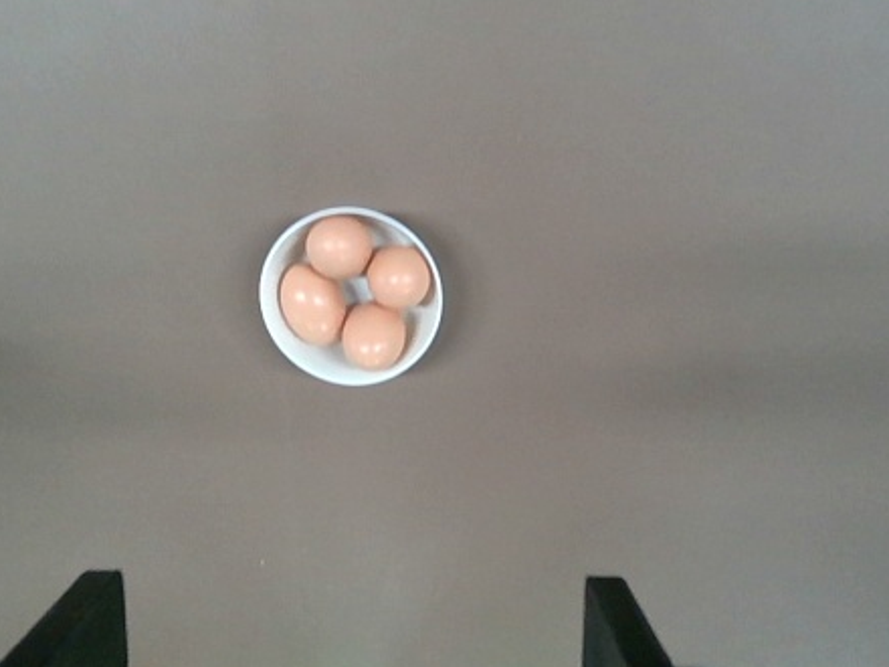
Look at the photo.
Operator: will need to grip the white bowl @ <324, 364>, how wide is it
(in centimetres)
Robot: 12.1 centimetres
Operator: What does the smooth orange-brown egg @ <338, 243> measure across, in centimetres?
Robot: 4.2 centimetres
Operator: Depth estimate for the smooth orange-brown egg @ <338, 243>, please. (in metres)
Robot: 0.491 metres
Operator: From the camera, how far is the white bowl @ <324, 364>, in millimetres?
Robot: 530 millimetres
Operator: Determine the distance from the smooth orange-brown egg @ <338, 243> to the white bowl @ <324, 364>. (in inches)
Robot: 3.5 inches
